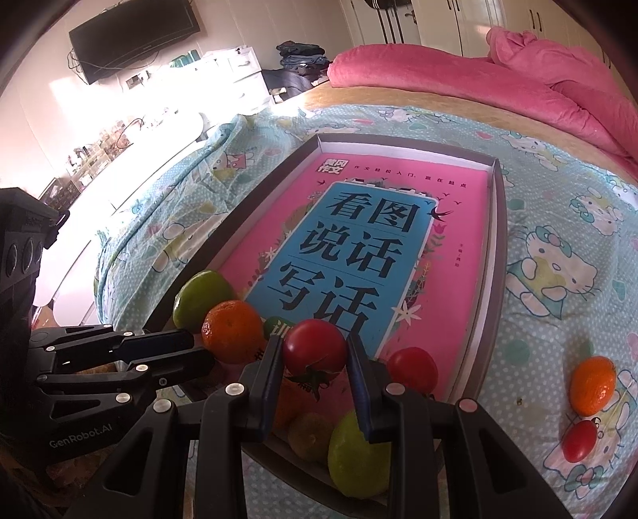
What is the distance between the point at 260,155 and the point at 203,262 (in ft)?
0.750

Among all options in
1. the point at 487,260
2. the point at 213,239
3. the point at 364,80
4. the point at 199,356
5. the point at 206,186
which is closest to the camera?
the point at 199,356

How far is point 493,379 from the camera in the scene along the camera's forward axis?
11.4cm

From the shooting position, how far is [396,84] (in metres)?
0.482

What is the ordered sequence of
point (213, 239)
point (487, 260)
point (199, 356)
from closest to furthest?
point (199, 356)
point (487, 260)
point (213, 239)

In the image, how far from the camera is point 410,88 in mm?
466

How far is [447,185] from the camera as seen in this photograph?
0.206m

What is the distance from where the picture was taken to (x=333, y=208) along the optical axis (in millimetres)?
227

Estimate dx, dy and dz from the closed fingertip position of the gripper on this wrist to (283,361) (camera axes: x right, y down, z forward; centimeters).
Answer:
(-1.7, 0.2, -2.0)

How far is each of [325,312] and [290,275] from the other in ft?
0.149

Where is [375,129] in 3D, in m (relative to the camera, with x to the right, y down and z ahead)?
(0.091, -0.231, 0.321)

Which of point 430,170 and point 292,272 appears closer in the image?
point 292,272

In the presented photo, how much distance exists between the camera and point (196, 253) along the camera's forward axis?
0.655ft

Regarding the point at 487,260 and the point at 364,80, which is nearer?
the point at 487,260

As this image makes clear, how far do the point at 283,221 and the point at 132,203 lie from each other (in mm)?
482

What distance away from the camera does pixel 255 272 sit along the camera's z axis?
206mm

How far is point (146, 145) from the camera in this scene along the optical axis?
0.829 metres

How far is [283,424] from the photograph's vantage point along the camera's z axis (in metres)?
0.112

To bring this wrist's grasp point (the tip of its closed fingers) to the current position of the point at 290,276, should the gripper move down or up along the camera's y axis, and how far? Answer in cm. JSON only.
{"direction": "up", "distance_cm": 3.9}

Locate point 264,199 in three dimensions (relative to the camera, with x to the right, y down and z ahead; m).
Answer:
(-0.055, -0.084, 0.246)

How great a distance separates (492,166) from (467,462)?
25.6 centimetres

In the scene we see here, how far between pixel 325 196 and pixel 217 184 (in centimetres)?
18.3

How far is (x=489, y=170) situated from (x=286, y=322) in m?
0.244

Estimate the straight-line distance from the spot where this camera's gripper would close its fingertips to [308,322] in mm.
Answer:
21

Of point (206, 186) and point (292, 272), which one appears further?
point (206, 186)

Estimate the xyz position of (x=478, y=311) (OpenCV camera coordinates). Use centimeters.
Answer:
(10.7, 2.1, 13.5)

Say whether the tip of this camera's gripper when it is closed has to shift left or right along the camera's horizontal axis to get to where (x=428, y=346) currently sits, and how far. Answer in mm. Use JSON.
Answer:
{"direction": "right", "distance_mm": 67}
